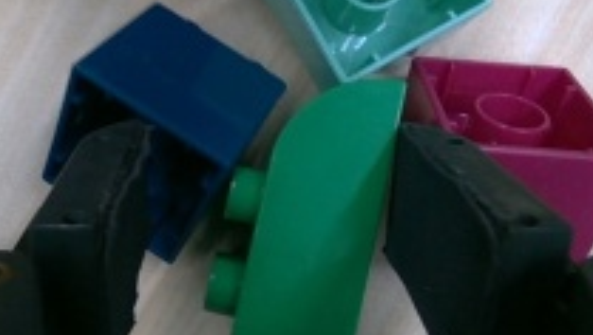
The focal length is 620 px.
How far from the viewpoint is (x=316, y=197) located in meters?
0.09

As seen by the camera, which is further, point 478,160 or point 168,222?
point 168,222

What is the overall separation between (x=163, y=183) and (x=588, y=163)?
6.9 cm

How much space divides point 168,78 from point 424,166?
42 mm

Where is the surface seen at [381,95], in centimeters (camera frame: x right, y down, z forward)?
(1.2, -1.0, 9.0)

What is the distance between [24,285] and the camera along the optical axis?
0.208 ft

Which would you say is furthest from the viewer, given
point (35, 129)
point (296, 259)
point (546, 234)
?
point (35, 129)

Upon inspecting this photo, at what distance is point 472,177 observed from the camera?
7.9 centimetres

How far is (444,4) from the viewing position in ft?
0.40

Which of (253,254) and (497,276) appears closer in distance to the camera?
(497,276)

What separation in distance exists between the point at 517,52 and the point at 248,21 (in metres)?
0.06

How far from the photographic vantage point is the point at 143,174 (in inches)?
3.40

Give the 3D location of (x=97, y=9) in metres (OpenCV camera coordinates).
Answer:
(-0.044, -0.035, 0.131)

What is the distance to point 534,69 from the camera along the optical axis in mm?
129

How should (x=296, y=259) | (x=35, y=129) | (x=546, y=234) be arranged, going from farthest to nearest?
(x=35, y=129) → (x=296, y=259) → (x=546, y=234)

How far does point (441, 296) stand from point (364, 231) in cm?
1.4

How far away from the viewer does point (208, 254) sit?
0.13 meters

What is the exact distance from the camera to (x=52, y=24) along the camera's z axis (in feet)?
0.43

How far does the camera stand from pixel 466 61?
5.01 inches

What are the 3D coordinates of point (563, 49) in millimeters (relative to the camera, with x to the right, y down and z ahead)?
(58, -26, 142)

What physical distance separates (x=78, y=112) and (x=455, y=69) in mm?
74

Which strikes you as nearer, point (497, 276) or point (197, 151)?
point (497, 276)
